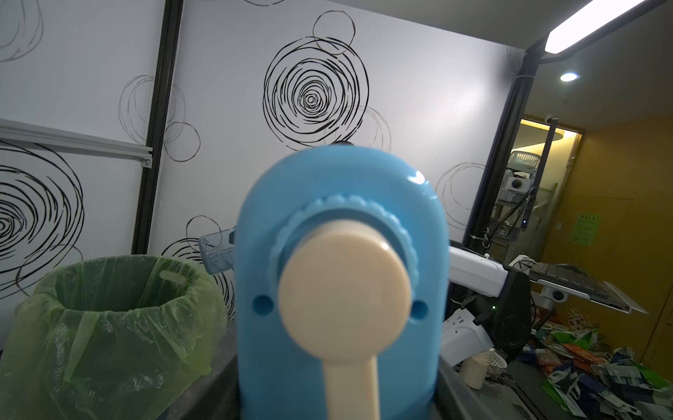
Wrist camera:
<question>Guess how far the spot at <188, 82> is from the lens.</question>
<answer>It's 727 mm away.</answer>
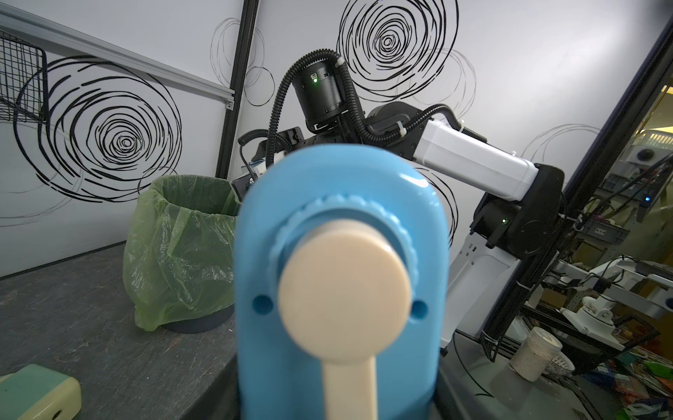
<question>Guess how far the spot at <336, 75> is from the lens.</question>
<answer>It's 287 mm away.</answer>
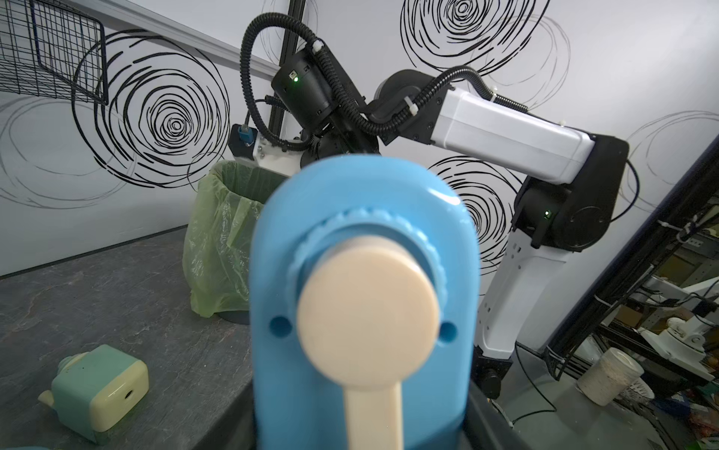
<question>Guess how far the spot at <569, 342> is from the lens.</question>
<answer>It's 662 mm away.</answer>
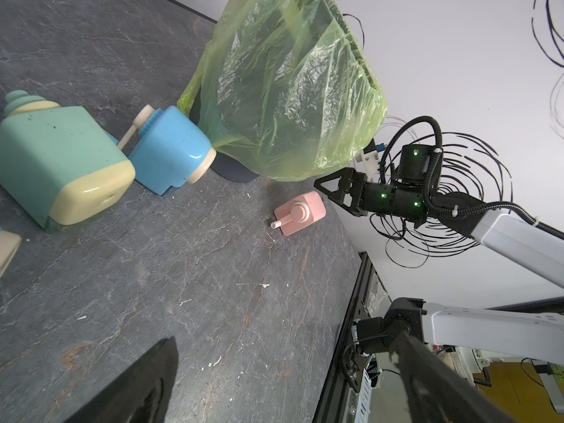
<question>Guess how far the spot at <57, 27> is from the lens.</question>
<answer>It's 277 mm away.</answer>
